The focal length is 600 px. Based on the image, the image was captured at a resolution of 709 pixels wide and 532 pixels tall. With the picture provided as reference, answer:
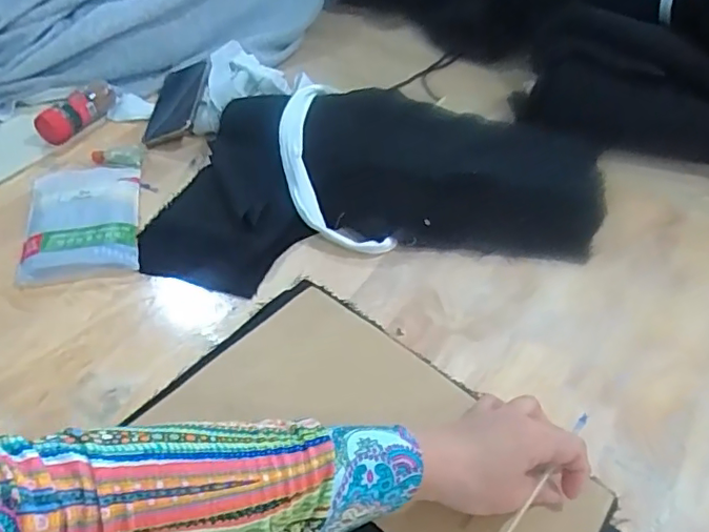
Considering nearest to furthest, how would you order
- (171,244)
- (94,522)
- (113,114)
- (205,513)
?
(94,522)
(205,513)
(171,244)
(113,114)

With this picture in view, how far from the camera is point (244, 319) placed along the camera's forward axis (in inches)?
21.50

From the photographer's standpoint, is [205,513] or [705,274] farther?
[705,274]

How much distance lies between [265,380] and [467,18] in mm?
691

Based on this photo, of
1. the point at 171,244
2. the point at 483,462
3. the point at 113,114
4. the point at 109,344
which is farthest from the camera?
the point at 113,114

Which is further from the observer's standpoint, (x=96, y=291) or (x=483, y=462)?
(x=96, y=291)

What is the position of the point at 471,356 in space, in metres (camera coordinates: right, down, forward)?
(0.103, 0.080, 0.522)

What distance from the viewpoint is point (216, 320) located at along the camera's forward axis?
1.797 ft

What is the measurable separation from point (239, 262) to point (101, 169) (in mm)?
233

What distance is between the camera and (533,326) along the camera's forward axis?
54.2cm

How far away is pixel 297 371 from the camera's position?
49.9cm

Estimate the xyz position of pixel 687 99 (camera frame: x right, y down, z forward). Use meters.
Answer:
(0.392, -0.196, 0.702)

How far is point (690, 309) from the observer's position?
22.01 inches

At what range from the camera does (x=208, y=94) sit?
74.5 centimetres

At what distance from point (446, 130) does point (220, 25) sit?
459 mm

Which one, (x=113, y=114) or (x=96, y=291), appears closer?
(x=96, y=291)

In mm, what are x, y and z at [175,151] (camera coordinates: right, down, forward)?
(-219, -139, 727)

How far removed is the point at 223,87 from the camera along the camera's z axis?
0.750 meters

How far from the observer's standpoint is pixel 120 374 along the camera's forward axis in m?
0.503

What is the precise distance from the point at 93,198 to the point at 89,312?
149 mm

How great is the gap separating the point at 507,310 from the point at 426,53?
1.719 feet

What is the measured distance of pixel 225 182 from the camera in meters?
0.652

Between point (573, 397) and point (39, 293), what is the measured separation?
19.48 inches
